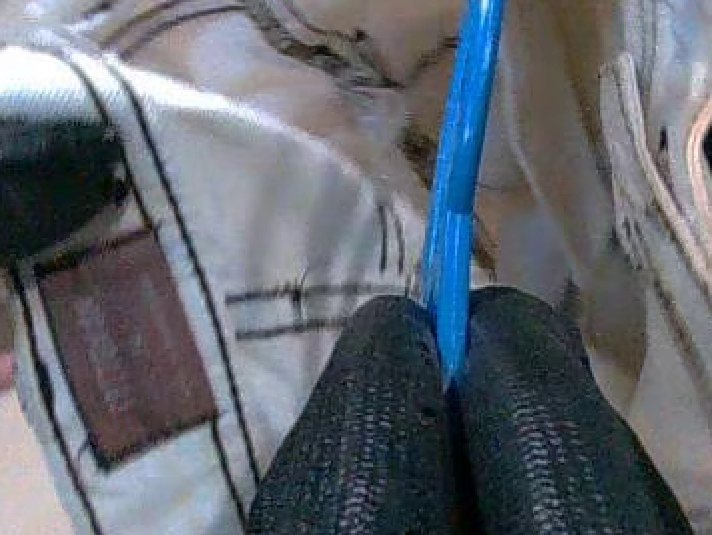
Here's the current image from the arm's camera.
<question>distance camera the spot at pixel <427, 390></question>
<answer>In camera coordinates, the spot at pixel <427, 390> has a depth of 7.1 centimeters.</answer>
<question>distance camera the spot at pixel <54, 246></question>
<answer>In camera coordinates, the spot at pixel <54, 246> has a depth of 14.0 centimeters.</answer>
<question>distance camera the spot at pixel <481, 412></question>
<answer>In camera coordinates, the spot at pixel <481, 412> has a depth of 7.1 centimeters.</answer>
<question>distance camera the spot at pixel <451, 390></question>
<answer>In camera coordinates, the spot at pixel <451, 390> has a depth of 7.6 centimeters.</answer>
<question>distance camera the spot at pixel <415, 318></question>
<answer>In camera coordinates, the spot at pixel <415, 318> has a depth of 8.3 centimeters.</answer>
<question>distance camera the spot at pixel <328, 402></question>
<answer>In camera coordinates, the spot at pixel <328, 402> has a depth of 7.0 centimeters.</answer>
